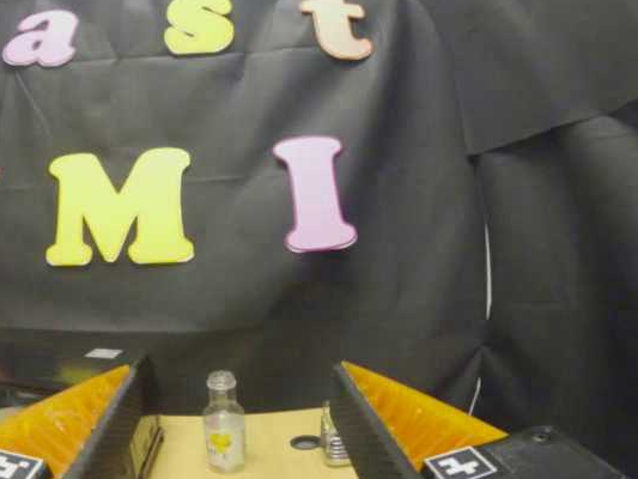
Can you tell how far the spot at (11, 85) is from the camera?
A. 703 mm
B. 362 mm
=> A
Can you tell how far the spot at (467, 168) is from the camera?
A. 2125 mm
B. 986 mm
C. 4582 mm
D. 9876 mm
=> B
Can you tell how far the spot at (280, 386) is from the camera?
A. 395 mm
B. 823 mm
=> B
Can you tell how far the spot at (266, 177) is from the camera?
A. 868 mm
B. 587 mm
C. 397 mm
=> A
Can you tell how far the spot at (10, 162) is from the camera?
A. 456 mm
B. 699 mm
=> B
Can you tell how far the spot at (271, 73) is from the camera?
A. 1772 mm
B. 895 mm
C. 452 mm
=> B
